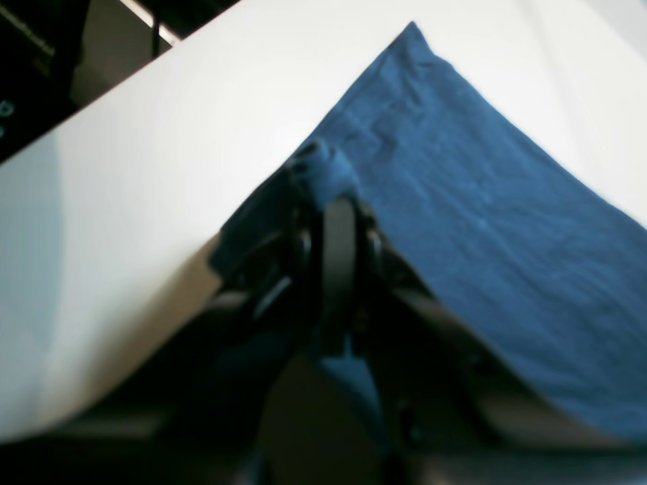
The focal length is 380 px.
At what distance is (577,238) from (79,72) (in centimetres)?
87.1

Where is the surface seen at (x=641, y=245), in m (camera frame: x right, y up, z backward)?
(0.278, -0.003, -0.324)

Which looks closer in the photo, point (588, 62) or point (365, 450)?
point (365, 450)

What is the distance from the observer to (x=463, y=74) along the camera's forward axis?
0.332 meters

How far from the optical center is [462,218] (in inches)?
10.97

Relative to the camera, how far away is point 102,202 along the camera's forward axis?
0.218 metres

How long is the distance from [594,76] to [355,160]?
309 mm

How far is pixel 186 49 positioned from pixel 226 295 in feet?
0.816

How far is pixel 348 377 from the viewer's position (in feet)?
0.693

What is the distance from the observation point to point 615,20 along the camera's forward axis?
17.28 inches

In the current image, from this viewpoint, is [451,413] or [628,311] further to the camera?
[628,311]

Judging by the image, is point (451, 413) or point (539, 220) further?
point (539, 220)

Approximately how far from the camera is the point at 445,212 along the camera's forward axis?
0.906 feet

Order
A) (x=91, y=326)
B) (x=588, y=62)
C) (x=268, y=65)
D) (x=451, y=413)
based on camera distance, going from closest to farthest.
(x=451, y=413) → (x=91, y=326) → (x=268, y=65) → (x=588, y=62)

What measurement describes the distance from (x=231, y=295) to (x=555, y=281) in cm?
28.5

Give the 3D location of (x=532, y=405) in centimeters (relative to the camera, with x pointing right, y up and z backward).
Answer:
(3.1, -2.4, -5.5)

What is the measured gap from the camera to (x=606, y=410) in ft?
0.860

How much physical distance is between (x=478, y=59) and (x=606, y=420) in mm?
312

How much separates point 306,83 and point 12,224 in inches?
8.20

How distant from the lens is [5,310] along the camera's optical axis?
18.9 cm

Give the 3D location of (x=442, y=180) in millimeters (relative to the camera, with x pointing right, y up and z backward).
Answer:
(90, 47, -284)

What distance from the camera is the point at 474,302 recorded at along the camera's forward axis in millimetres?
260

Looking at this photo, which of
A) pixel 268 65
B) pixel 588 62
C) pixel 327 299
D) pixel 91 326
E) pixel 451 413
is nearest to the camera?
pixel 451 413
